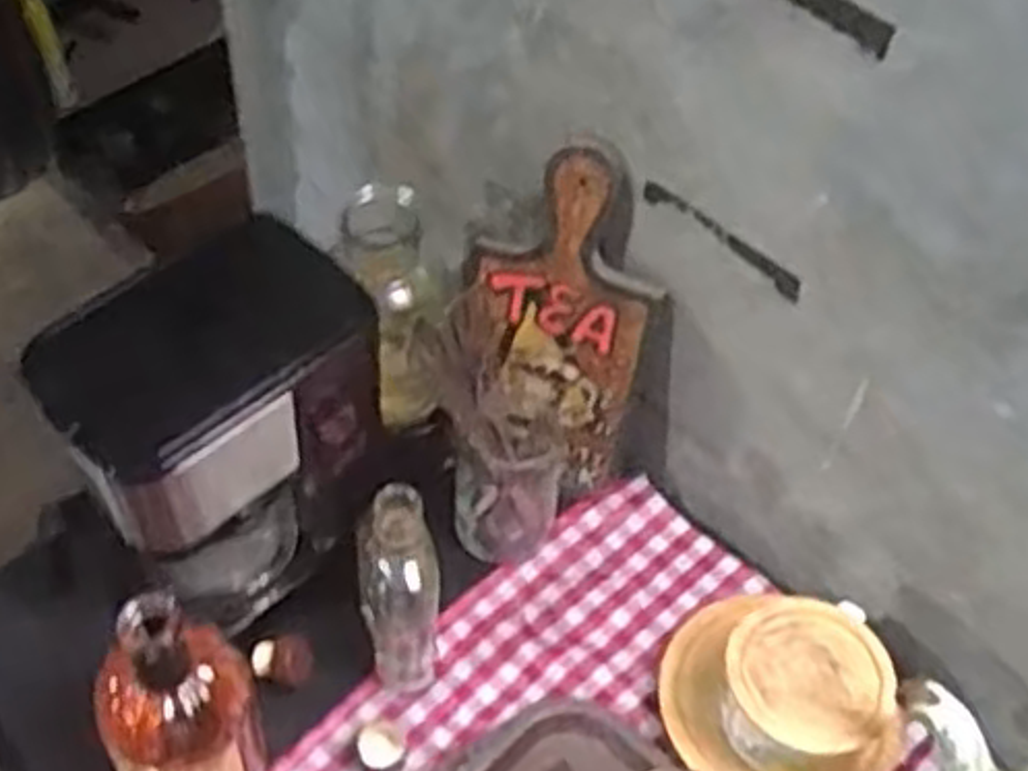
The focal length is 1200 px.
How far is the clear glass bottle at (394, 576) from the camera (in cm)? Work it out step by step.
Opposite edges: (398, 483), (398, 695)
Physical size ≈ 14.0 cm
Size in the image = 695 - 483 = 212 px
Distance from the camera = focal length * physical size / size in the image = 1200 * 14.0 / 212 = 79.2 cm
